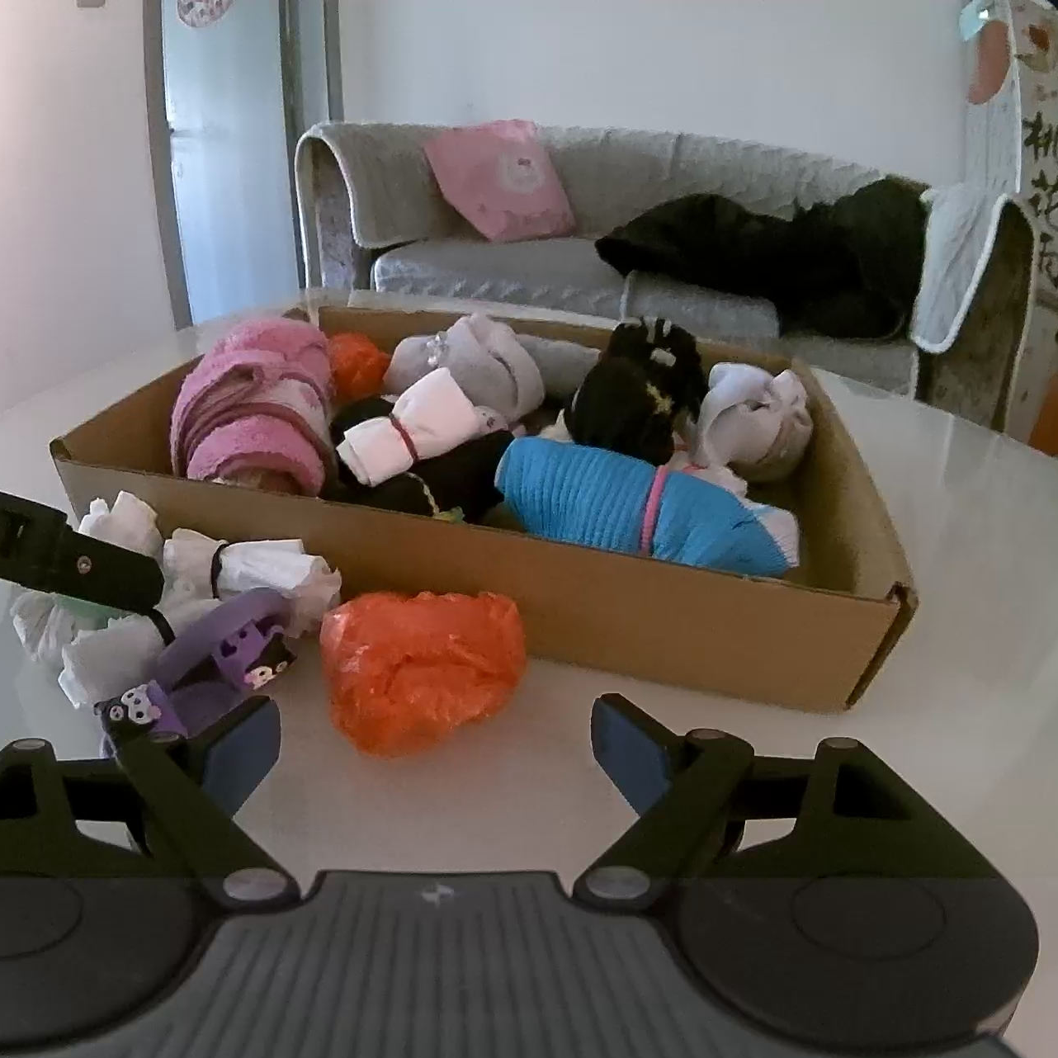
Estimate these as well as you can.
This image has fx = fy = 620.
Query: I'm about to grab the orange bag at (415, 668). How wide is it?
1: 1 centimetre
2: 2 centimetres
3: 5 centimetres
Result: 3
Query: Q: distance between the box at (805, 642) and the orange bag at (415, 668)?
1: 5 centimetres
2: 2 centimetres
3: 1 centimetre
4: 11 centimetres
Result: 4
